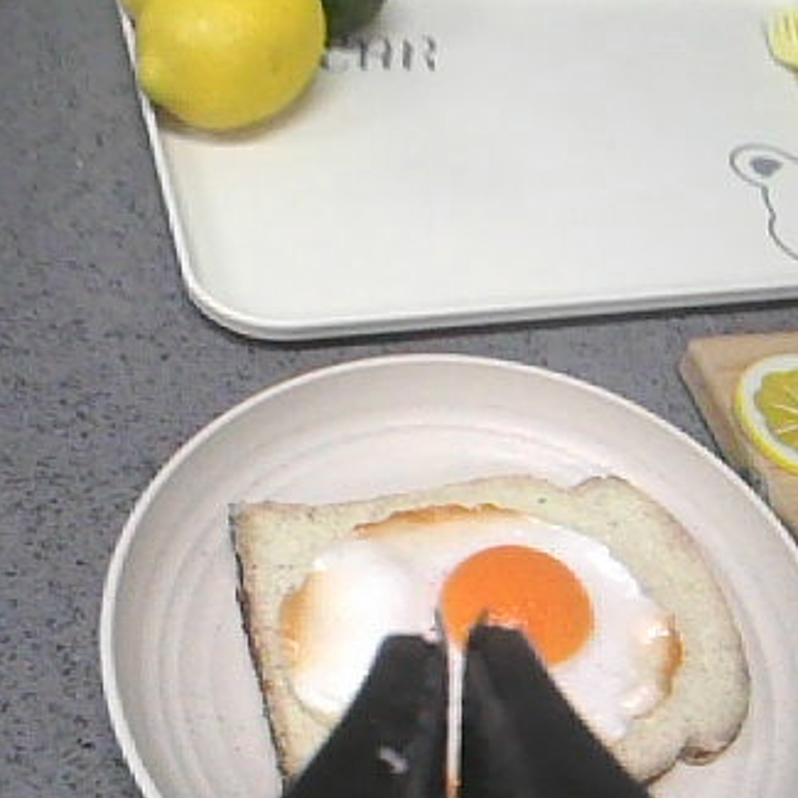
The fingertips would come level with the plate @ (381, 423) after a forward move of 10.4 in.
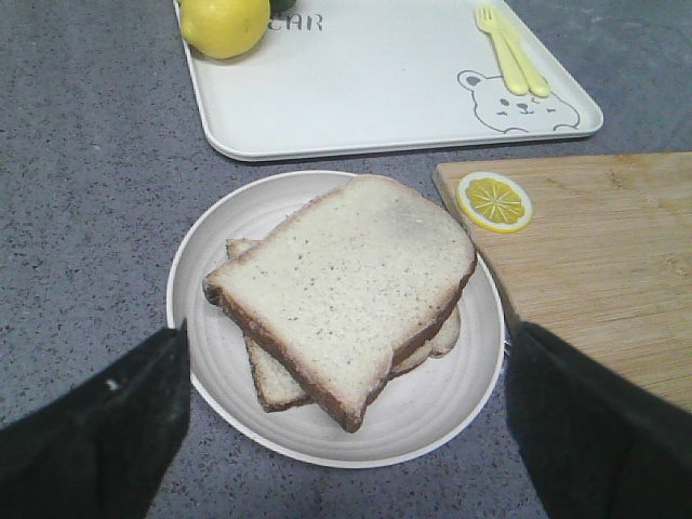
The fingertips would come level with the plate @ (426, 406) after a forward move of 6.0 in.
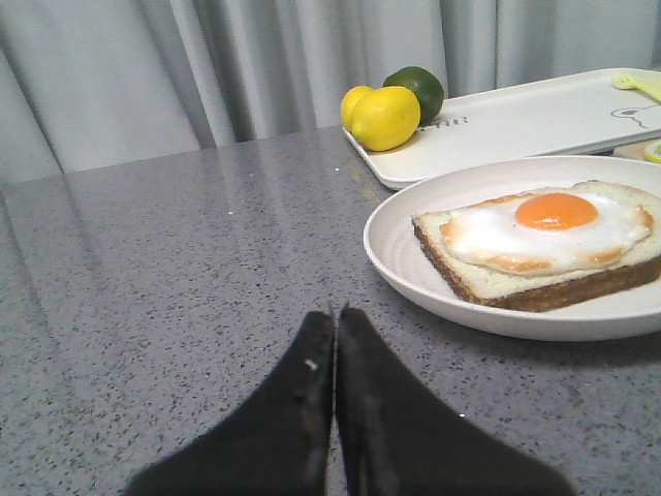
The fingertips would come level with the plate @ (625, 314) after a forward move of 2.8 in.
